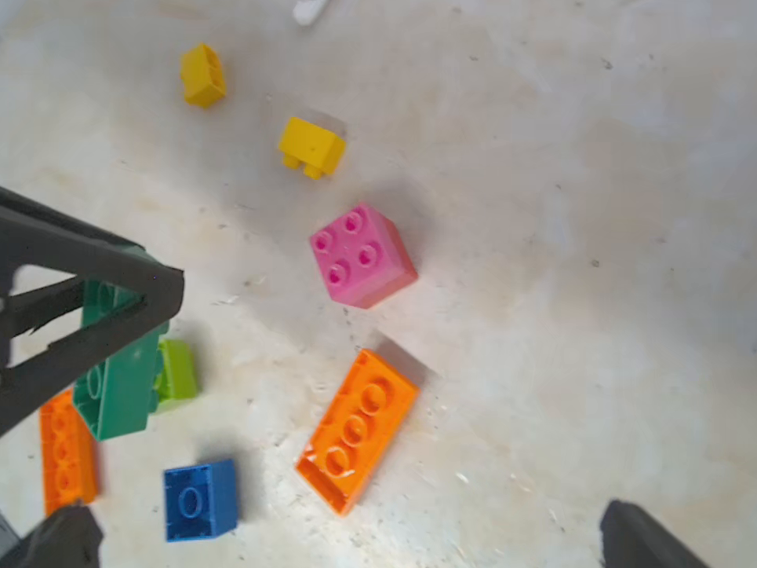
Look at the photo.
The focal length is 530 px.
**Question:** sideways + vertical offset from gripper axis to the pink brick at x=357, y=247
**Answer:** The gripper should go 0.002 m to the right and 0.027 m down.

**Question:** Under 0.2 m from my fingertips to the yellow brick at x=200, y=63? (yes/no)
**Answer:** No

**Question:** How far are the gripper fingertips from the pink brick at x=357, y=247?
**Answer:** Around 0.142 m, I'd say.

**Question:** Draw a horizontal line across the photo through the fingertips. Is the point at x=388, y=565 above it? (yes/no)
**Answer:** No.

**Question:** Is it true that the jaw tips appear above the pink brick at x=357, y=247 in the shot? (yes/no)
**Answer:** No.

